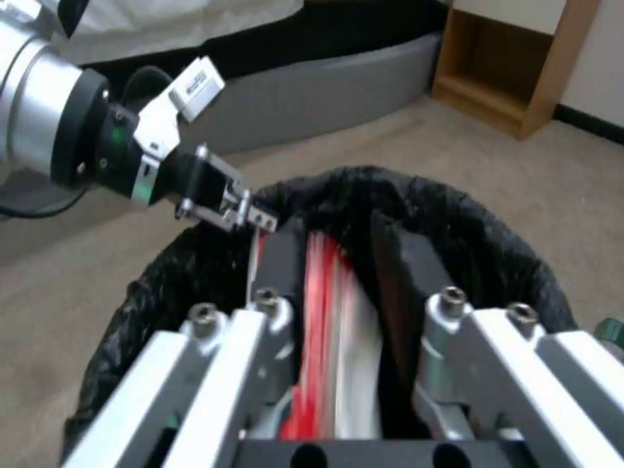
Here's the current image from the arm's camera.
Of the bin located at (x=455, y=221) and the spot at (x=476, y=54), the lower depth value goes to the bin located at (x=455, y=221).
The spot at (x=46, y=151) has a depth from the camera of 8.2 in.
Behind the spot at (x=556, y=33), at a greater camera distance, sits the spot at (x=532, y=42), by 10.2 in.
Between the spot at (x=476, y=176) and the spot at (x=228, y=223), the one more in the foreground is the spot at (x=228, y=223).
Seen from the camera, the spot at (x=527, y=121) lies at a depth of 45.1 in.
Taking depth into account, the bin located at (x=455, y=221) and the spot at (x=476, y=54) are 60.7 in apart.
